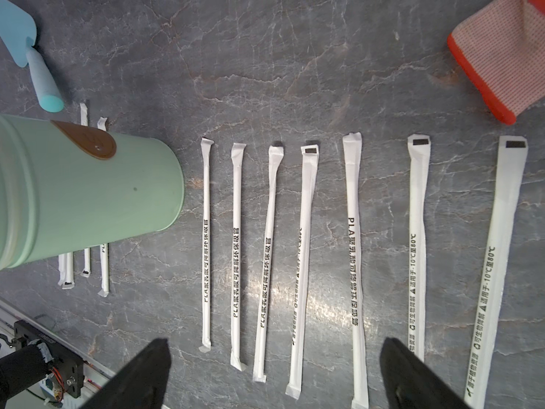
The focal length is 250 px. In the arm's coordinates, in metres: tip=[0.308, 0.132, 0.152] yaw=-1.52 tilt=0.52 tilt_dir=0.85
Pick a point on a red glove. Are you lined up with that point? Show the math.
Red glove: pixel (519, 48)
Going straight down, the gripper lands at: (332, 258)
Error right in the picture ≈ 0.113 m
Error up in the picture ≈ 0.142 m
Picture right, in the arm's axes = (cos(yaw), sin(yaw)) = (cos(-1.52), sin(-1.52)) = (0.051, -0.999)
Picture up, in the arm's axes = (-sin(yaw), cos(yaw)) = (0.999, 0.051)
Move = error right × picture right + error up × picture up = 0.113 × (0.051, -0.999) + 0.142 × (0.999, 0.051) = (0.148, -0.106) m
Goal = tip + move = (0.308, 0.132) + (0.148, -0.106) = (0.456, 0.026) m
Distance to move = √(0.148² + (-0.106)²) = 0.182 m
Lined up (within 0.02 m)? 0.182 ≥ 0.02, so no
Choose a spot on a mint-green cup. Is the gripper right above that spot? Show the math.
Mint-green cup: pixel (24, 199)
Going straight down, the gripper lands at: (332, 258)
Error right in the picture ≈ -0.173 m
Error up in the picture ≈ 0.051 m
Picture right, in the arm's axes = (cos(yaw), sin(yaw)) = (cos(-1.52), sin(-1.52)) = (0.051, -0.999)
Picture up, in the arm's axes = (-sin(yaw), cos(yaw)) = (0.999, 0.051)
Move = error right × picture right + error up × picture up = -0.173 × (0.051, -0.999) + 0.051 × (0.999, 0.051) = (0.042, 0.175) m
Goal = tip + move = (0.308, 0.132) + (0.042, 0.175) = (0.350, 0.307) m
Distance to move = √(0.042² + 0.175²) = 0.180 m
Lined up (within 0.02 m)? 0.180 ≥ 0.02, so no
